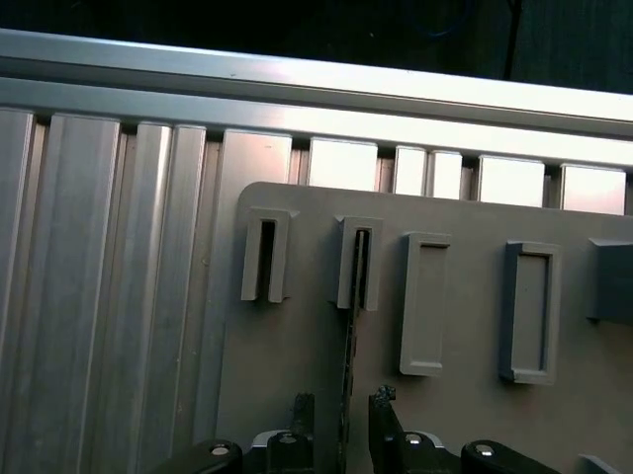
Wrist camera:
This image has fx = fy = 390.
[request] Nearer to camera: the raised slot block at <358, 263>, or the spot at pixel <169, 86>?
[reply] the raised slot block at <358, 263>
[request] What is the direct line distance between the spot at pixel <600, 380> and the raised slot block at <358, 263>?
[reply] 126 millimeters
[request] What is the distance between the ram at <350, 326> and the spot at pixel <317, 202>, measured point to point?
[reply] 55 millimeters
[request] What depth would a depth sensor at the camera report for the spot at pixel <317, 202>?
[reply] 173 millimeters
[request] Tell me the distance between the fixture at <296, 336> and the neighbour block at <266, 255>.
[reply] 41 millimeters
[request] What's the z-distance of the ram at <350, 326> from the camera?
[reply] 155 millimeters
